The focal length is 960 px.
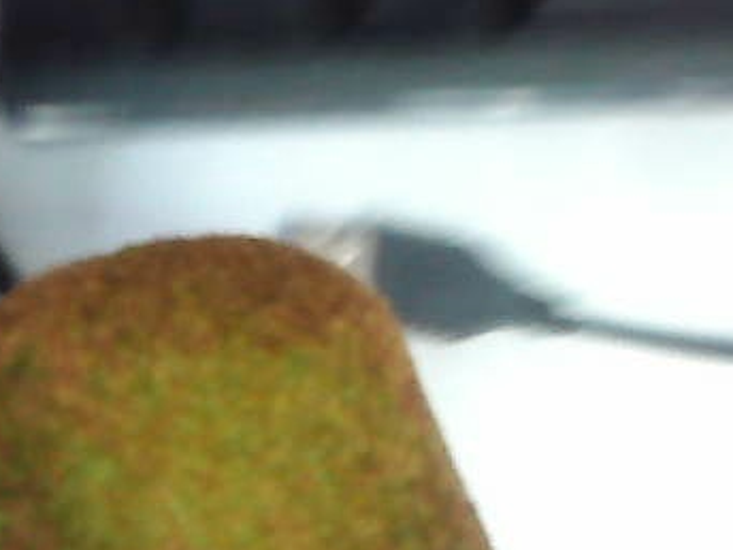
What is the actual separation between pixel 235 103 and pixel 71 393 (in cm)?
6.7

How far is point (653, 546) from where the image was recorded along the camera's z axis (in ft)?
0.525

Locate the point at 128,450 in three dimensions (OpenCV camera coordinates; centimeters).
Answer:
(-2.0, 1.4, 8.1)

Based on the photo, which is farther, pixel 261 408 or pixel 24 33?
pixel 24 33

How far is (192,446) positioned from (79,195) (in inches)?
3.14

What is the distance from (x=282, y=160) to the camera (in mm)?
154

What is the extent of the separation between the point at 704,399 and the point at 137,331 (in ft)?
0.358

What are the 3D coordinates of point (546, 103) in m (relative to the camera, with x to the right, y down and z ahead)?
(0.028, -0.027, 0.150)

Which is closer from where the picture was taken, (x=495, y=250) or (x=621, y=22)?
(x=621, y=22)

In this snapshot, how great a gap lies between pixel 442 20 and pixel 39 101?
57 mm

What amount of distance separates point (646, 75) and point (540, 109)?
0.020m

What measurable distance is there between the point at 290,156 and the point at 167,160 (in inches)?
0.78

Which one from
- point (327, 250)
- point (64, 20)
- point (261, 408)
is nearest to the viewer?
point (261, 408)

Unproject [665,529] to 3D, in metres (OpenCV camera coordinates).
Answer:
(0.048, 0.040, 0.161)

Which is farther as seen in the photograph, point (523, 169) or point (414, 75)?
point (523, 169)

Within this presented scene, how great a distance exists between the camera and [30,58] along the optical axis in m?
0.125

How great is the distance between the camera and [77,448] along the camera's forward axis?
8.1 cm

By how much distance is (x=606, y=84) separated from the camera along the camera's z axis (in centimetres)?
14.6

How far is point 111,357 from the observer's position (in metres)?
0.083

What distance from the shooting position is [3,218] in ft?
0.485

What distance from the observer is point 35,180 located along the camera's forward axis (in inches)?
5.86

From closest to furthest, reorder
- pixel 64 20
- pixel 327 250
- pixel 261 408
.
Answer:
pixel 261 408 < pixel 64 20 < pixel 327 250

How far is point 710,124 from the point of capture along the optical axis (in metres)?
0.165
